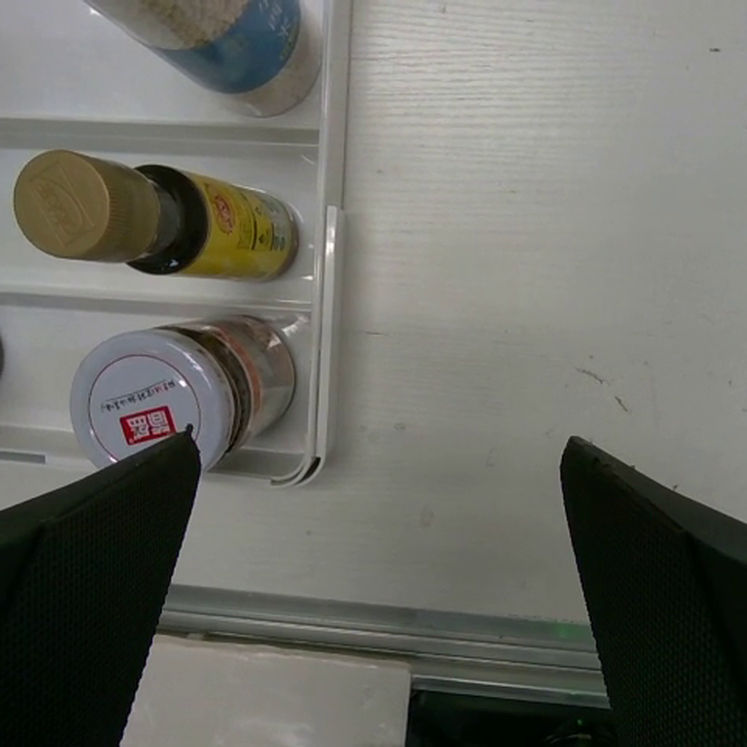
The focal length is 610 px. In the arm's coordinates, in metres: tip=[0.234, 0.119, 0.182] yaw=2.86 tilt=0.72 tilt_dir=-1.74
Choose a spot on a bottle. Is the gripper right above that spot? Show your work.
Bottle: at (159, 218)
Going straight down, the gripper lands at: (425, 358)
Gap right in the image ~ -0.070 m
Gap up in the image ~ 0.059 m
Image right, in the arm's axes = (cos(yaw), sin(yaw)) = (cos(2.86), sin(2.86)) = (-0.961, 0.278)
Image up, in the arm's axes = (-sin(yaw), cos(yaw)) = (-0.278, -0.961)
Move = gap right * image right + gap up * image up = -0.070 * (-0.961, 0.278) + 0.059 * (-0.278, -0.961) = (0.051, -0.076) m
New position = tip + move = (0.234, 0.119) + (0.051, -0.076) = (0.285, 0.043) m
Length of the move = sqrt(0.051**2 + (-0.076)**2) = 0.092 m
Lined up (within 0.02 m)? 0.092 >= 0.02, so no
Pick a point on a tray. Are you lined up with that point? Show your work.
Tray: at (52, 77)
Going straight down, the gripper lands at: (425, 358)
Gap right in the image ~ -0.187 m
Gap up in the image ~ 0.140 m
Image right, in the arm's axes = (cos(yaw), sin(yaw)) = (cos(2.86), sin(2.86)) = (-0.961, 0.278)
Image up, in the arm's axes = (-sin(yaw), cos(yaw)) = (-0.278, -0.961)
Move = gap right * image right + gap up * image up = -0.187 * (-0.961, 0.278) + 0.140 * (-0.278, -0.961) = (0.141, -0.187) m
New position = tip + move = (0.234, 0.119) + (0.141, -0.187) = (0.375, -0.068) m
Length of the move = sqrt(0.141**2 + (-0.187)**2) = 0.234 m
Lined up (within 0.02 m)? 0.234 >= 0.02, so no
